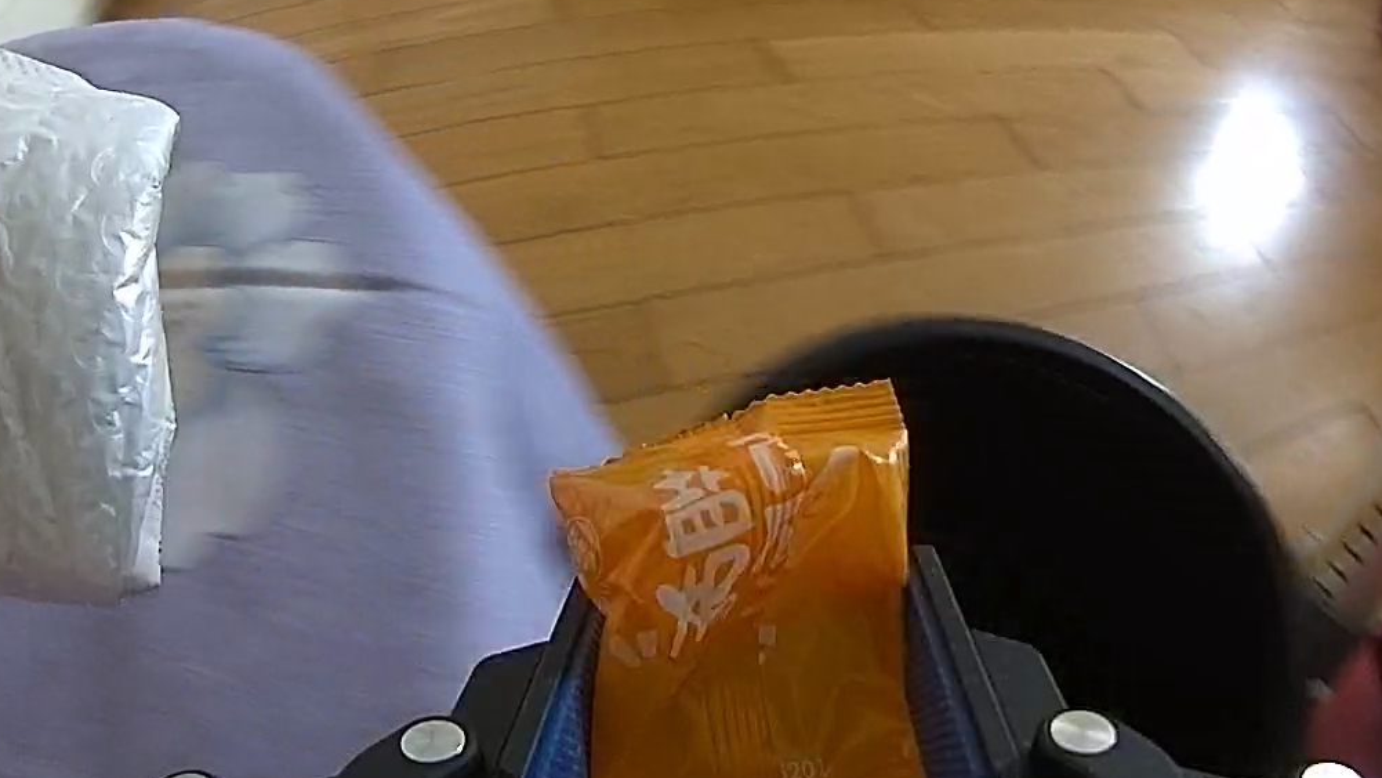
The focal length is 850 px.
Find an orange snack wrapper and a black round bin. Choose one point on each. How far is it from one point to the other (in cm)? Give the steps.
Orange snack wrapper: pixel (751, 625), depth ≈ 10.2 cm
Black round bin: pixel (1096, 473), depth ≈ 37.0 cm
Offset across the image ≈ 15.8 cm
Depth offset = 37.0 - 10.2 = 26.8 cm
Straight-line distance = √(offset across the image² + depth offset²) = √(15.8² + 26.8²) = 31.1 cm
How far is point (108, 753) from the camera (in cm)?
13.1
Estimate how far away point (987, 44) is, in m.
1.302
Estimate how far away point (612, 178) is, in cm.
100.5
